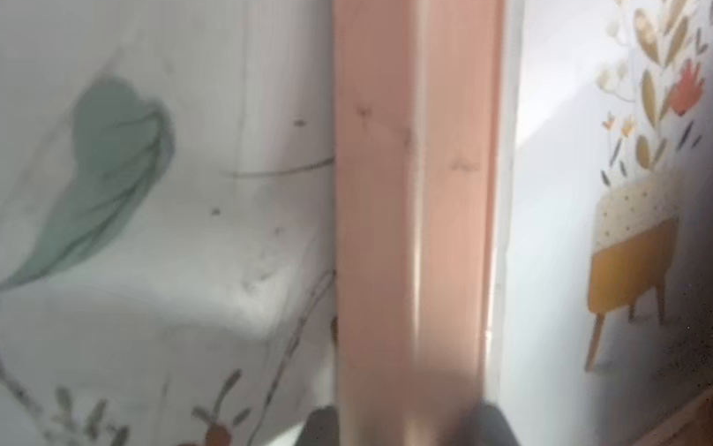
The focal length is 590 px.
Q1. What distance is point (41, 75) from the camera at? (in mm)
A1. Roughly 74 mm.

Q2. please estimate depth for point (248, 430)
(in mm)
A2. Approximately 110 mm.

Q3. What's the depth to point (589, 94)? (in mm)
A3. Estimated at 107 mm.

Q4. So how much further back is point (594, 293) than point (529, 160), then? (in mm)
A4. Something like 24 mm.

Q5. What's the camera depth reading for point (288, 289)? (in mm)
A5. I'd estimate 102 mm.

